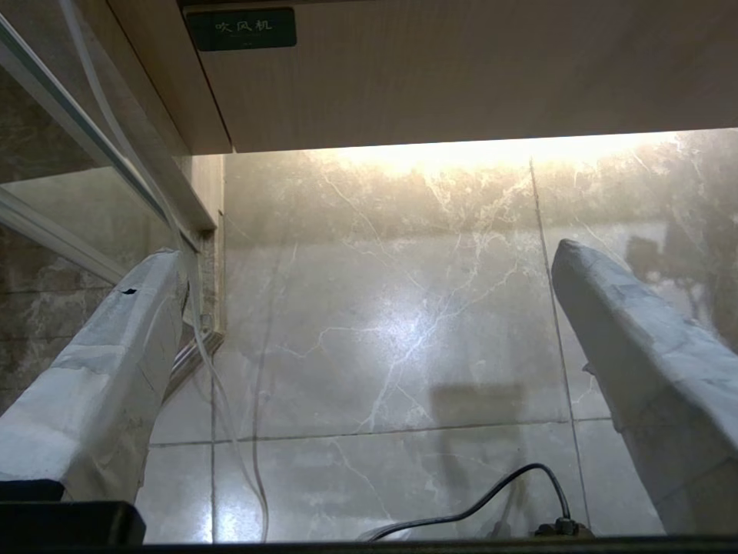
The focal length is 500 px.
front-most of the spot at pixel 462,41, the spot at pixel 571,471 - The spot at pixel 462,41
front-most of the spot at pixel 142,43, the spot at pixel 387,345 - The spot at pixel 142,43
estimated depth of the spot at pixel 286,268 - 0.900 m
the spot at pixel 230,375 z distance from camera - 0.846 m
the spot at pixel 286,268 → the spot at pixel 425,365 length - 0.299 m
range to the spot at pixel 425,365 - 0.879 m
